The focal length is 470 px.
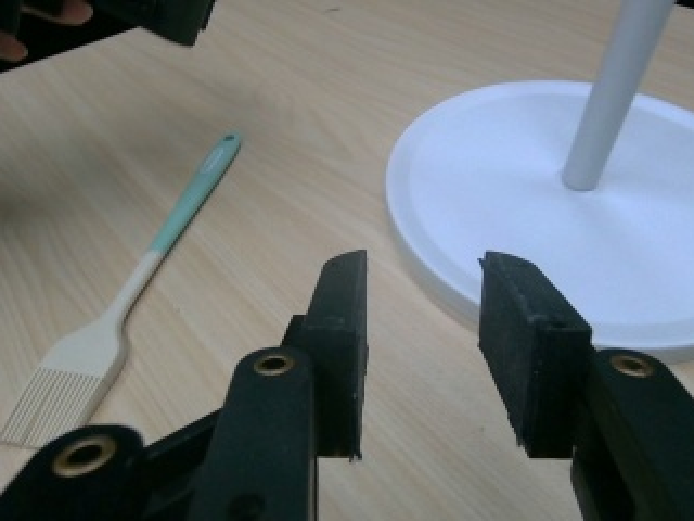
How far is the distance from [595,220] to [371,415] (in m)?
0.145

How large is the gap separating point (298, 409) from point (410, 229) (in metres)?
0.176

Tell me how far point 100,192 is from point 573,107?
29.4 cm

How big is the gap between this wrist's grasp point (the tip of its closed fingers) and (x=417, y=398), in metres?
0.088

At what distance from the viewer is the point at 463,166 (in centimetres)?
25.9

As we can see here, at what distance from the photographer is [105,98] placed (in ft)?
1.197

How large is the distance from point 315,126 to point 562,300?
0.865 ft

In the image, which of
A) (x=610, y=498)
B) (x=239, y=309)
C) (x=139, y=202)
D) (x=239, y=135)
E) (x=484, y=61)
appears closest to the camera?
(x=610, y=498)

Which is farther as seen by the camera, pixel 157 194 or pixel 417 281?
pixel 157 194

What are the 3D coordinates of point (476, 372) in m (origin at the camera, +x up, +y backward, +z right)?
(-0.046, -0.189, 0.053)

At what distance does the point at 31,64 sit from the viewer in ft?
1.359

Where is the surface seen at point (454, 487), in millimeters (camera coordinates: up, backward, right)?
(-79, -162, 38)

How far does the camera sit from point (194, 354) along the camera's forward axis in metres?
0.209

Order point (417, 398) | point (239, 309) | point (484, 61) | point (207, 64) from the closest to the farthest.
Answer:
1. point (417, 398)
2. point (239, 309)
3. point (484, 61)
4. point (207, 64)

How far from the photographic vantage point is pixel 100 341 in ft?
0.690

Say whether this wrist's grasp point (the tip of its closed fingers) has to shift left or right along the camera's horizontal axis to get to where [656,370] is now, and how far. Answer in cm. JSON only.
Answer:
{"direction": "right", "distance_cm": 2.6}

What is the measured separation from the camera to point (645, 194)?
0.759 feet

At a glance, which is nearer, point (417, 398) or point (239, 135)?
point (417, 398)

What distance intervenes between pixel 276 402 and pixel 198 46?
420 millimetres

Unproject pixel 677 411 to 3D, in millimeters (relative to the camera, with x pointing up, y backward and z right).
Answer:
(-19, -56, 42)

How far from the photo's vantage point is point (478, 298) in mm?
198

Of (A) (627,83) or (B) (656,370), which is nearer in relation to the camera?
(B) (656,370)

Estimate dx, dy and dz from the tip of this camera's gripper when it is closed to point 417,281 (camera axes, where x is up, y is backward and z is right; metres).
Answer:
(-0.003, -0.112, 0.016)

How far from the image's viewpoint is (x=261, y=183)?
28.2cm

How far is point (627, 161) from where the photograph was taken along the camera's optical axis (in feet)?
0.818

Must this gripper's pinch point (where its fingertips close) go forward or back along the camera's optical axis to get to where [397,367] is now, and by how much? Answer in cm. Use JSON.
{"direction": "forward", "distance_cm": 8.3}

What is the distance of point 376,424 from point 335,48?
1.047ft
